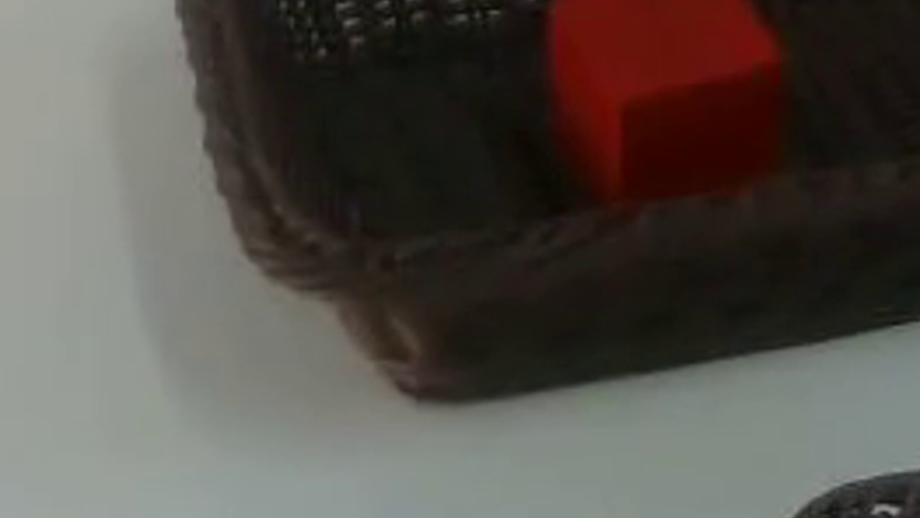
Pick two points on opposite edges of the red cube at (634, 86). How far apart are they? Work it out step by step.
Actual size ≈ 6.5 cm
Edges: (554, 100), (781, 62)
Apparent size = √((781 − 554)² + (100 − 62)²) = 230 px
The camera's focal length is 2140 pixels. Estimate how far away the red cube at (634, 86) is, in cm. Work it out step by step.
Distance from the camera = focal length × actual size / apparent size = 2140 × 6.5 / 230 = 60.5 cm
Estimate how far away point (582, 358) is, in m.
0.568
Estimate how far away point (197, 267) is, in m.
0.618
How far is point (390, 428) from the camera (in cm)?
57.2
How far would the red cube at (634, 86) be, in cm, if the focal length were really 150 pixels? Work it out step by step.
Distance from the camera = focal length × actual size / apparent size = 150 × 6.5 / 230 = 4.2 cm
